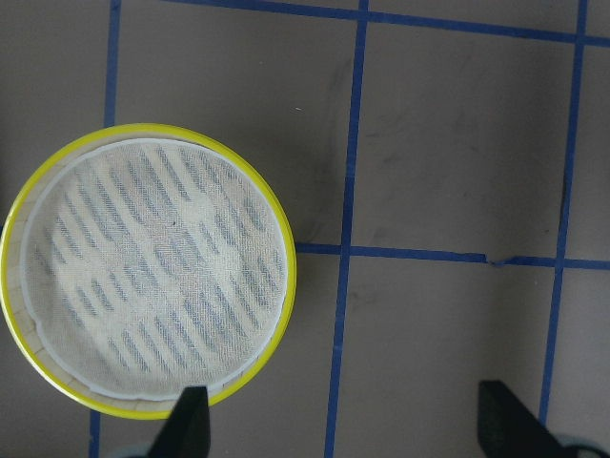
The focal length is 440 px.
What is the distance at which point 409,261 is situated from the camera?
46.4 centimetres

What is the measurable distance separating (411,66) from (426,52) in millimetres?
21

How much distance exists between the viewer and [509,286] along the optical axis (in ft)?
1.558

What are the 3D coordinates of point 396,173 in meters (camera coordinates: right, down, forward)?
(0.089, -0.055, 0.457)

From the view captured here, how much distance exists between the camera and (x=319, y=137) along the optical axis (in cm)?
44.8

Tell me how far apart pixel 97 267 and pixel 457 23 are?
1.358 feet

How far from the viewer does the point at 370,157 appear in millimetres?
453

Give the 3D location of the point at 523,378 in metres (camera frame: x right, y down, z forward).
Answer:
(0.234, 0.167, 0.483)

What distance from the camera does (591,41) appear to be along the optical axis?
0.464 metres

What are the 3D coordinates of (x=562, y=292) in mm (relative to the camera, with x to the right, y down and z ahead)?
(276, 72, 480)

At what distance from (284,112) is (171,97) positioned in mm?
112

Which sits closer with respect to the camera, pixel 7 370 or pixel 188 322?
pixel 188 322

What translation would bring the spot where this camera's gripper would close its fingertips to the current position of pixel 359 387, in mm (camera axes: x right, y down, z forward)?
(41, 112, 309)

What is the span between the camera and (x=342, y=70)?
445 millimetres

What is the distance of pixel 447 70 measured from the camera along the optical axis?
45.4cm

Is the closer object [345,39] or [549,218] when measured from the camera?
[345,39]

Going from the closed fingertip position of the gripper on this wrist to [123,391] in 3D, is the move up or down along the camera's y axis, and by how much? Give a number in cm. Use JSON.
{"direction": "down", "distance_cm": 7.1}

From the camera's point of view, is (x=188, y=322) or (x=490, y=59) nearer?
(x=188, y=322)

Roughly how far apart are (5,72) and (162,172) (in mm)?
212

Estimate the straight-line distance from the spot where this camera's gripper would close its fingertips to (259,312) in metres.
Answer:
0.216

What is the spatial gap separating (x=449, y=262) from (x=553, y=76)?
8.85 inches

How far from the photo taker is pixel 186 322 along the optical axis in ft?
1.203

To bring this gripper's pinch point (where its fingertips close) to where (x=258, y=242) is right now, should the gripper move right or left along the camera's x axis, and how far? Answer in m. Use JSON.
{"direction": "left", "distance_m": 0.054}

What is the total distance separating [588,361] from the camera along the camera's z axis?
488 millimetres

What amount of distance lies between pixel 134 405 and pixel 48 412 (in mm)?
173
